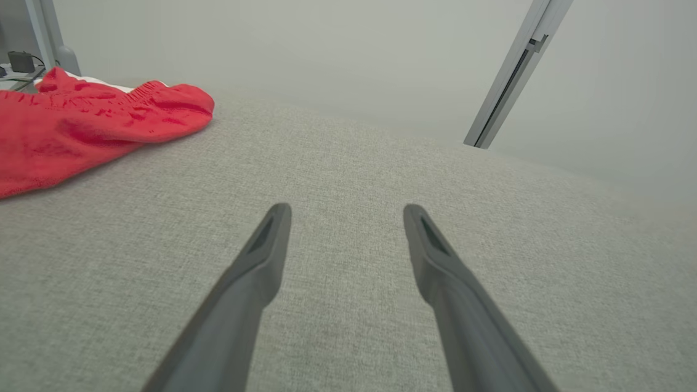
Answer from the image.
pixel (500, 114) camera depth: 0.67 metres
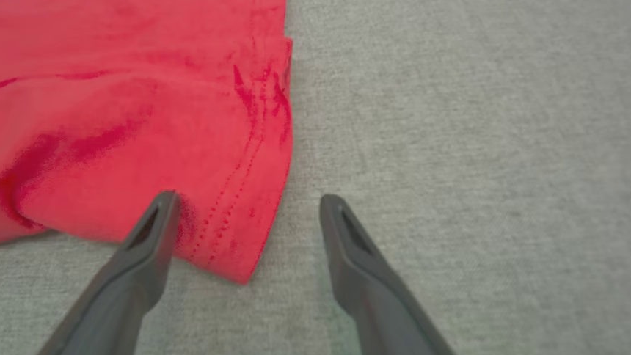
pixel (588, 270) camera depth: 0.12 metres
